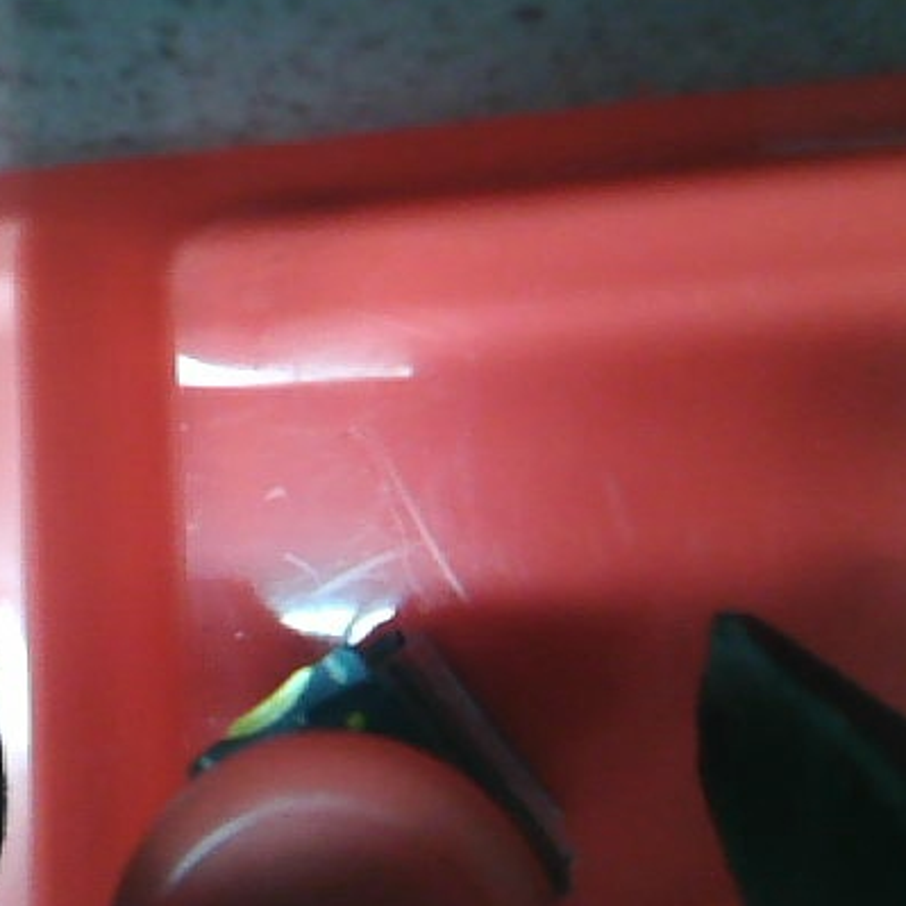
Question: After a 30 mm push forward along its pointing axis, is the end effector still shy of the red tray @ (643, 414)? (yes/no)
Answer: yes

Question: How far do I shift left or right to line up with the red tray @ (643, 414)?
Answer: 39 mm right

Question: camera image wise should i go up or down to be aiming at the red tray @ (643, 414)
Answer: up

